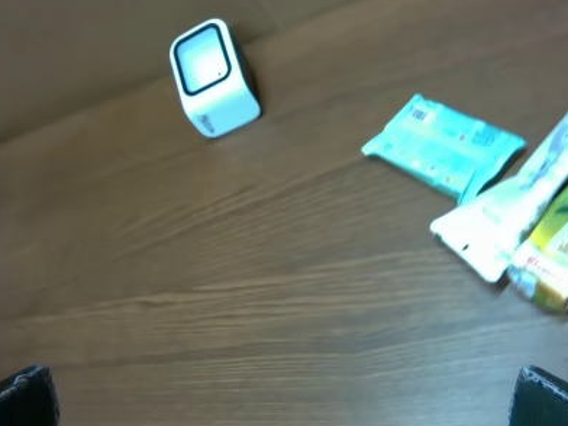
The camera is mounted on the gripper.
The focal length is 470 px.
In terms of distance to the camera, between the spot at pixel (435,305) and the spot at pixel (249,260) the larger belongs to the spot at pixel (249,260).
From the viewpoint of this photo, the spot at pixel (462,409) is thirty-seven centimetres away.
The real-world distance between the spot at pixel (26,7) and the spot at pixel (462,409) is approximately seventy-four centimetres.
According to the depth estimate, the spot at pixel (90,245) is sixty-seven centimetres from the camera.
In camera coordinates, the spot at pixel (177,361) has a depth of fifty-one centimetres.
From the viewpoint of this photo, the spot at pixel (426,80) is fifty-three centimetres away.
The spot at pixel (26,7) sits sixty-seven centimetres from the camera.
